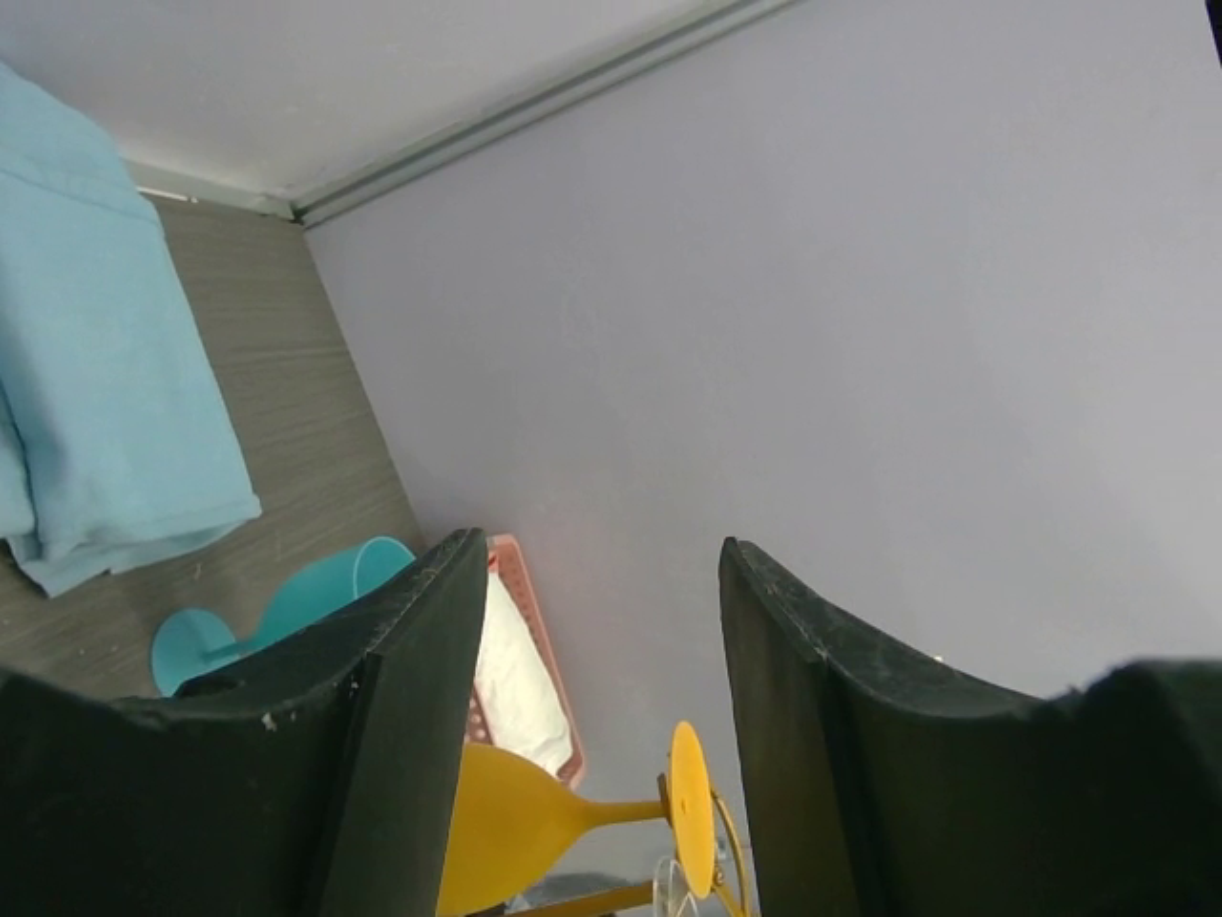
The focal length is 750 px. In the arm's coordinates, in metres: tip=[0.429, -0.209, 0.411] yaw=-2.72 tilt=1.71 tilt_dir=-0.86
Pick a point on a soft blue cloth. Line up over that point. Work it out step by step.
Soft blue cloth: pixel (125, 476)
Spot straight below the gripper: left of the picture
Gap right in the picture ≈ 0.013 m
Gap up in the picture ≈ 0.263 m
Picture right, in the arm's axes = (cos(yaw), sin(yaw)) = (cos(-2.72), sin(-2.72)) = (-0.912, -0.409)
Picture up, in the arm's axes = (-sin(yaw), cos(yaw)) = (0.409, -0.912)
Move = gap right · picture right + gap up · picture up = 0.013 · (-0.912, -0.409) + 0.263 · (0.409, -0.912) = (0.096, -0.245) m
Target = tip + move = (0.429, -0.209) + (0.096, -0.245) = (0.525, -0.454) m
Distance to move = √(0.096² + (-0.245)²) = 0.263 m
Lined up to begin with (within 0.02 m)? 0.263 ≥ 0.02, so no
